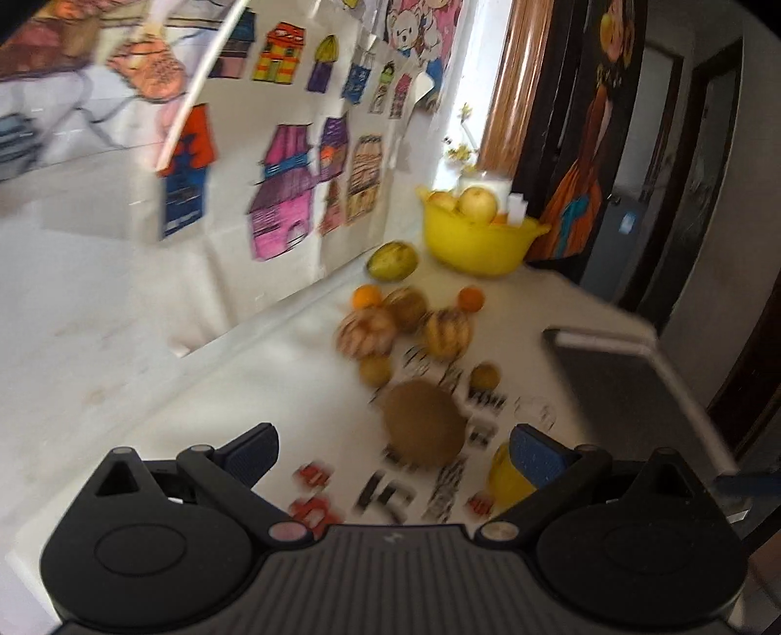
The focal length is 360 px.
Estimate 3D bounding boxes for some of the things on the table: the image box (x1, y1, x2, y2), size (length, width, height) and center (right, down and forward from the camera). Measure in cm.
brown round fruit: [382, 379, 467, 467]; [5.5, 3.6, 4.5]; [1.9, 7.5, 22.6] cm

